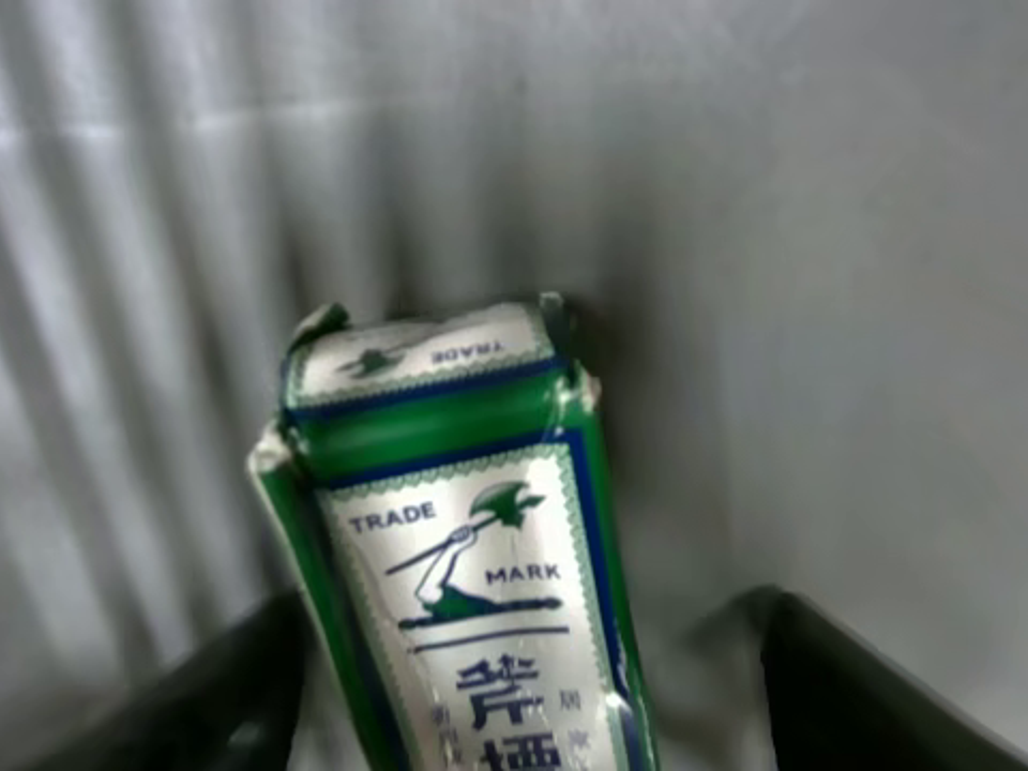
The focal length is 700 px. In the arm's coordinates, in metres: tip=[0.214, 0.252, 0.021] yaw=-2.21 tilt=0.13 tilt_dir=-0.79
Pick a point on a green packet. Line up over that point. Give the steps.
Green packet: pixel (429, 459)
Where the gripper would land: (530, 633)
Gap right in the image ~ -0.010 m
Gap up in the image ~ 0.035 m
Image right, in the arm's axes = (cos(yaw), sin(yaw)) = (cos(-2.21), sin(-2.21)) = (-0.597, -0.803)
Image up, in the arm's axes = (-sin(yaw), cos(yaw)) = (0.803, -0.597)
Move = gap right * image right + gap up * image up = -0.010 * (-0.597, -0.803) + 0.035 * (0.803, -0.597) = (0.034, -0.013) m
Target = tip + move = (0.214, 0.252) + (0.034, -0.013) = (0.248, 0.239) m
Distance to move = sqrt(0.034**2 + (-0.013)**2) = 0.036 m
Already lined up (within 0.02 m)? 0.036 >= 0.02, so no
